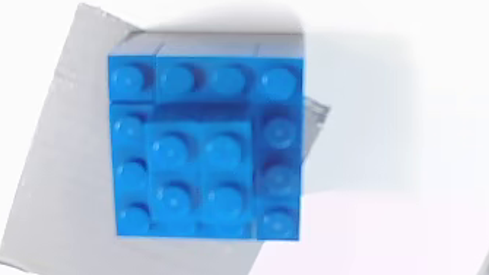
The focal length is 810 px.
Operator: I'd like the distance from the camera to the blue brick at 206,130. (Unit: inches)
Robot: About 5 inches.
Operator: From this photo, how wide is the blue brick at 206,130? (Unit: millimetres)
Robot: About 32 millimetres.
